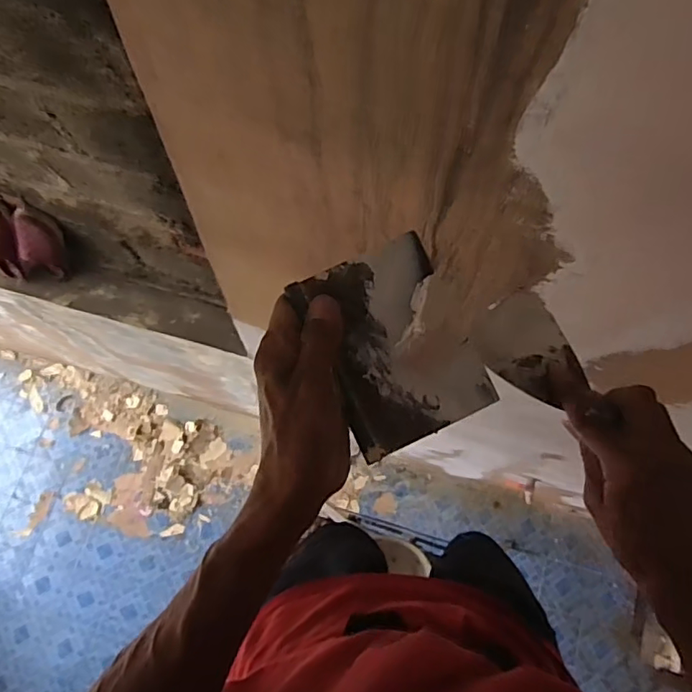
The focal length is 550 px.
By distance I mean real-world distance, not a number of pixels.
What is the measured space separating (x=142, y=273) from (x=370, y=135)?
46.66 inches

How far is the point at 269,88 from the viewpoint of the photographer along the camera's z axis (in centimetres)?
46.1

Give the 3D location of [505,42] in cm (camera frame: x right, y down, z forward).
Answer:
(10.3, -19.6, 34.7)

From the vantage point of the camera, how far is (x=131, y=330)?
5.280 feet

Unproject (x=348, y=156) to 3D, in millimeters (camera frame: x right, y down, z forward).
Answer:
(4, -176, 508)

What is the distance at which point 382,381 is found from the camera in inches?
13.26

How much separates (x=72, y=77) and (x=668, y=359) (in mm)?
930

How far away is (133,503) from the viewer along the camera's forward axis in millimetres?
2657

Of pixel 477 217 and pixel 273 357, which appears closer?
pixel 273 357

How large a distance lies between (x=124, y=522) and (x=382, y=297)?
2679 millimetres

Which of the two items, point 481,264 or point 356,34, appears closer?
point 356,34

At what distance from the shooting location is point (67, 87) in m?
0.822

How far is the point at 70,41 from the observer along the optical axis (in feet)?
2.398

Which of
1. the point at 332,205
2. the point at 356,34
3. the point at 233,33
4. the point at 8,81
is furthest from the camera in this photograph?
the point at 8,81

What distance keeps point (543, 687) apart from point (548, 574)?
2.345 meters

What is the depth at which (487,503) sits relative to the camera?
8.346 ft

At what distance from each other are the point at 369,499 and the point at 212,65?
235.1cm

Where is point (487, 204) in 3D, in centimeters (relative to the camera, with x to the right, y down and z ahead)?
(13.4, -13.4, 50.9)

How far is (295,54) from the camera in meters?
0.417

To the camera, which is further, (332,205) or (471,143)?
(332,205)

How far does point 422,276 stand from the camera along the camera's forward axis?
0.342 m

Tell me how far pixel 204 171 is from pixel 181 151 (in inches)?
1.39

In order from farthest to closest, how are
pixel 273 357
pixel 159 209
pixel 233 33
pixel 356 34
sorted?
pixel 159 209
pixel 233 33
pixel 356 34
pixel 273 357
